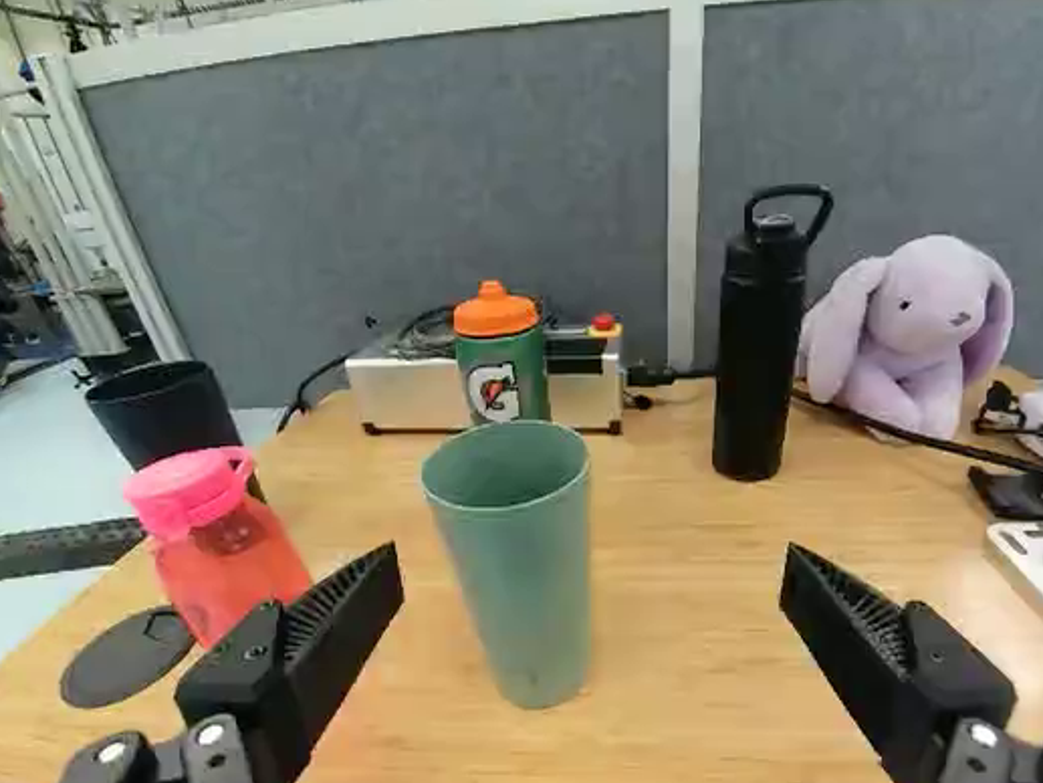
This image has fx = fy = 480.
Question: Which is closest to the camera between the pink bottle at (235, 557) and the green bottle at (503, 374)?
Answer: pink bottle

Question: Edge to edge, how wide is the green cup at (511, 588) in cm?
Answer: 7.0

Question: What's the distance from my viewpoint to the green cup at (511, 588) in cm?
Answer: 24.0

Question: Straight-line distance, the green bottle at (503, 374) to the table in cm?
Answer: 29.6

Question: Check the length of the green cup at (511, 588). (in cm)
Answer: 17.3

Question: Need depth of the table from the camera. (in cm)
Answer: 26.8

